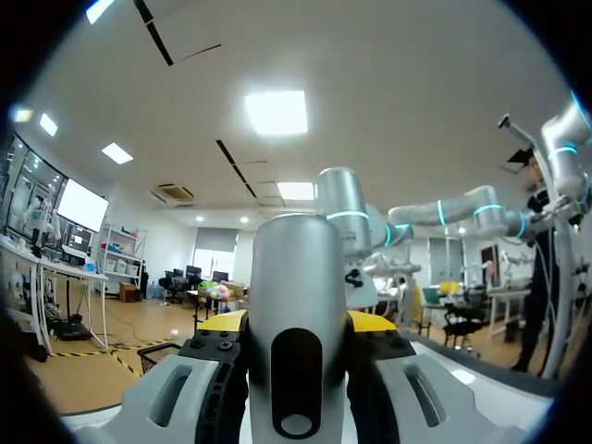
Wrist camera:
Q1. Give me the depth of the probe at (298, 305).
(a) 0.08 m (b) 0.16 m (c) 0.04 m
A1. (a) 0.08 m

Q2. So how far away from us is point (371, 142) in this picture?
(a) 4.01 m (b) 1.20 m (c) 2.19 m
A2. (c) 2.19 m

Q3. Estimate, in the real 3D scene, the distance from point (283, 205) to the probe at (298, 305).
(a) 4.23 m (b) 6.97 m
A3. (a) 4.23 m

